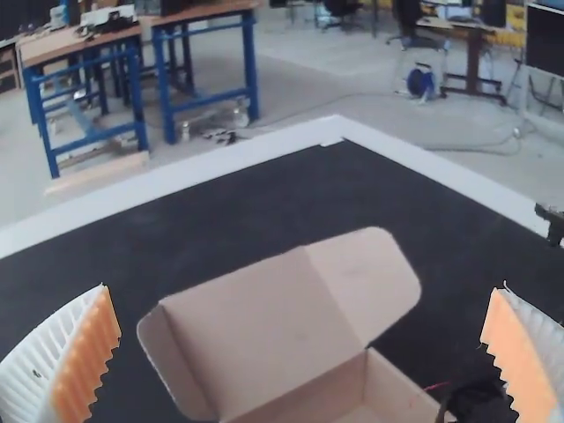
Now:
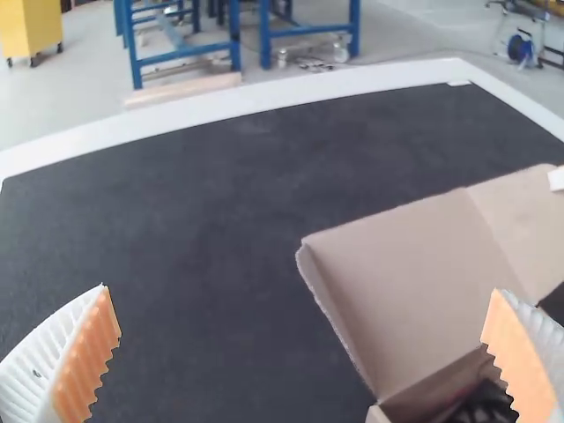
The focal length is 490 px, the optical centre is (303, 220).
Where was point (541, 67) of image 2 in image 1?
[444, 96]
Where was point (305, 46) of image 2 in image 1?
[207, 115]
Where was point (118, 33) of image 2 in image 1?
[33, 122]
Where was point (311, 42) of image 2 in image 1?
[212, 111]
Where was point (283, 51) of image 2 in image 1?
[185, 125]
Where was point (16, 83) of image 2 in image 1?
out of view
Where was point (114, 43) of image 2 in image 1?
[31, 132]
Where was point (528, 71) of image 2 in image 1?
[430, 103]
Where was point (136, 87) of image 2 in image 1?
[53, 176]
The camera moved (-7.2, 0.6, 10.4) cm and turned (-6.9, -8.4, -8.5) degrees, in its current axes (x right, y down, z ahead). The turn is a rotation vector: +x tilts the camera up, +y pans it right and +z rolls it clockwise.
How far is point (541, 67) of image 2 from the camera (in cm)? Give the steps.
Match in image 1: (444, 96)
Lens distortion: too large to triangulate
Depth by eye: about 354.3 cm
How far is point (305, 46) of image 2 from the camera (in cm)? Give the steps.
Match in image 1: (207, 115)
Lens distortion: too large to triangulate
Depth by eye: about 344.4 cm
